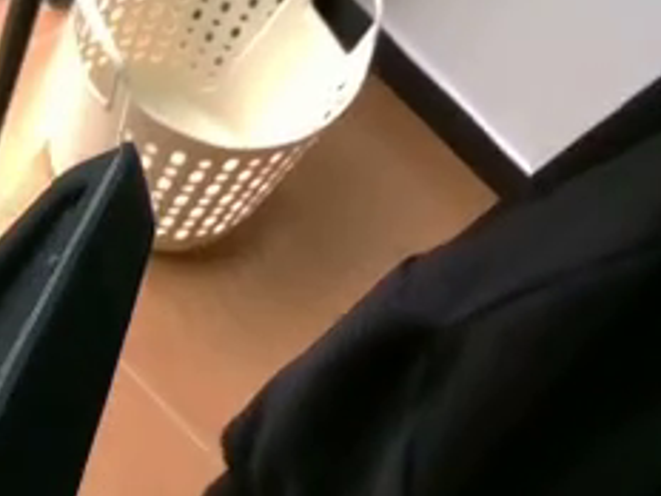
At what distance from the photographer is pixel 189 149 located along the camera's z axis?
1.133m

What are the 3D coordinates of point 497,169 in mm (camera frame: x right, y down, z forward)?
(325, -153, 1763)

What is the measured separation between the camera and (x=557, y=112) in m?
1.656

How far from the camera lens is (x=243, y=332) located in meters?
1.394

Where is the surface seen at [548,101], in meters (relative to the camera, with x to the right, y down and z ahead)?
(0.402, -0.271, 1.654)

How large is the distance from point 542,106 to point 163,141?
808 mm

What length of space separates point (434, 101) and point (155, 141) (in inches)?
30.57

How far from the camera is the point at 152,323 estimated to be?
1338mm

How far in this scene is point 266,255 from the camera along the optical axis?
1.482m

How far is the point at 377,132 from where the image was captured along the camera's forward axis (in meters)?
1.742

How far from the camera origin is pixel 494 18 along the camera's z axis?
64.39 inches

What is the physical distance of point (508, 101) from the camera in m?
1.704

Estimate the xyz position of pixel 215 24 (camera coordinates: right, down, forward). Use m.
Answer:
(-0.174, -0.347, 1.439)

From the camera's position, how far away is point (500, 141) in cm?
173.7
